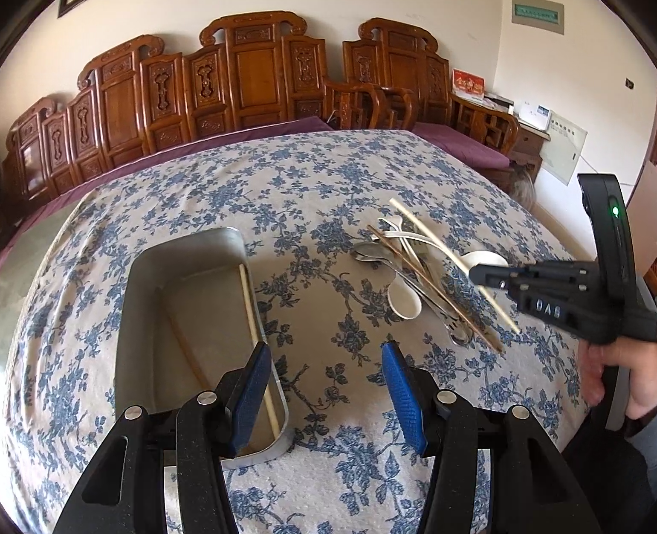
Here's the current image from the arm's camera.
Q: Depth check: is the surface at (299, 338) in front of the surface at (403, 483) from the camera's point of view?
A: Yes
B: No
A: B
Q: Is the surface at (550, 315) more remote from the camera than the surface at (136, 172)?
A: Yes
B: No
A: B
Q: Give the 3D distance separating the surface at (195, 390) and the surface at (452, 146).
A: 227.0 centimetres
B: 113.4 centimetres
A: B
